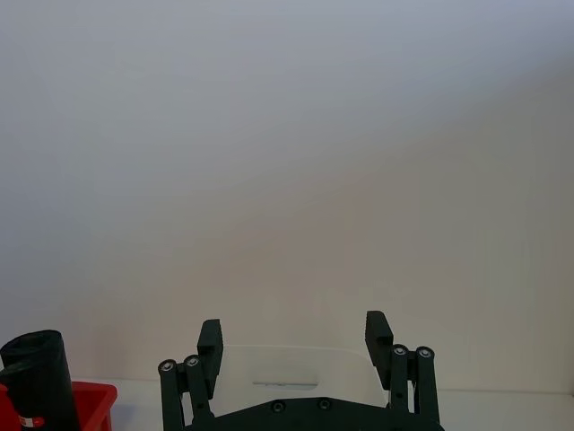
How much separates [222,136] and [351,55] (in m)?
0.17

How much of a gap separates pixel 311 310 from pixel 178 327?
0.615ft

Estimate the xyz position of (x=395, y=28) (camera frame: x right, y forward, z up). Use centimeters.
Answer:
(12.2, 38.9, 20.8)

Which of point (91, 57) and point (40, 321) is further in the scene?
point (40, 321)

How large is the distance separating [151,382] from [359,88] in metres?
0.49

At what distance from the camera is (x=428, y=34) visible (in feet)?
1.28

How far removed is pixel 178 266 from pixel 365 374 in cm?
26.8

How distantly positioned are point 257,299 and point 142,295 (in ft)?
0.52

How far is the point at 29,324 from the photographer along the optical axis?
494 mm

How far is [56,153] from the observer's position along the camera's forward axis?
1.408ft

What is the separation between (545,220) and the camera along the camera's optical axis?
17.71 inches

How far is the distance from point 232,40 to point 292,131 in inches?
4.74

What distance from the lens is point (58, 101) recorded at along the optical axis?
0.41 m

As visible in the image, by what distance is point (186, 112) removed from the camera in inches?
16.34

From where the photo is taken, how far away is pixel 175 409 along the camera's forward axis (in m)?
0.12

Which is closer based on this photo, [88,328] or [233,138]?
[233,138]

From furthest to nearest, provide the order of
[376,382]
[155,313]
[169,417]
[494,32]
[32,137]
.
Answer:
[155,313], [32,137], [494,32], [376,382], [169,417]

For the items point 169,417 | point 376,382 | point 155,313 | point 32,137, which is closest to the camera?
point 169,417

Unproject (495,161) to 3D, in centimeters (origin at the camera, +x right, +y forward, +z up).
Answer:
(25.7, 42.9, 6.7)

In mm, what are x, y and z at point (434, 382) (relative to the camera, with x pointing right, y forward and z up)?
(57, 134, -64)

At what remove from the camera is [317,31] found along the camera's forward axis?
391 millimetres

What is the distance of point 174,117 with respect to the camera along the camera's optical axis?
417mm

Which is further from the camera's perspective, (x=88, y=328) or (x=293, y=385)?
(x=88, y=328)
